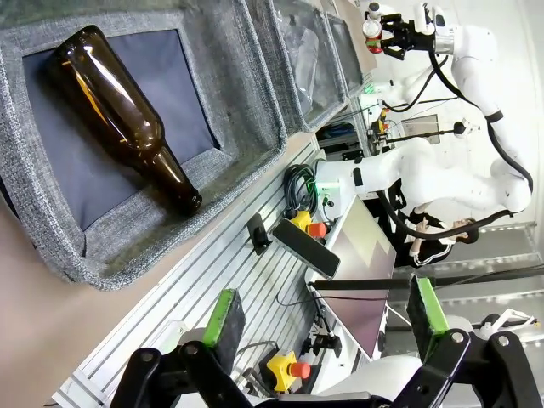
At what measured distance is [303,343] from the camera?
83.4 cm

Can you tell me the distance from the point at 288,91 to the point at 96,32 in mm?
258

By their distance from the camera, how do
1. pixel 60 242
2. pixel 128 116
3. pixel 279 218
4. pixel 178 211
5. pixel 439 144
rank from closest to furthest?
pixel 60 242, pixel 128 116, pixel 178 211, pixel 279 218, pixel 439 144

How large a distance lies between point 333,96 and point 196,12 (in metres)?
0.387

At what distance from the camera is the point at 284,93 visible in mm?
388

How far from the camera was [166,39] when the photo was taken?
0.997 feet

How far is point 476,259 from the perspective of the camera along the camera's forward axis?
2.633 m

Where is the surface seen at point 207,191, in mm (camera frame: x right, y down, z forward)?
(-71, -19, 331)

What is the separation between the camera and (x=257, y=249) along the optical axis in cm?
69.9

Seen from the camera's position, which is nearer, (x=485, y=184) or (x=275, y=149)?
(x=275, y=149)

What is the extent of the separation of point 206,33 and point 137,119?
0.185 metres

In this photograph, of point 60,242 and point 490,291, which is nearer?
point 60,242

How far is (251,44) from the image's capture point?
32.8 cm

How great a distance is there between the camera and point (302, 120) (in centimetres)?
40.4

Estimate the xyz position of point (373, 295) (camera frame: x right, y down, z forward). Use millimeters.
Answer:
(348, 299, 997)

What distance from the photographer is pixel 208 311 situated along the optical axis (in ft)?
1.792

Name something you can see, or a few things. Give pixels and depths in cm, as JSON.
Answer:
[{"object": "brown bottle", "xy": [123, 119], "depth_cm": 21.2}]

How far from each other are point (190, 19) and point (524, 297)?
302.3 centimetres
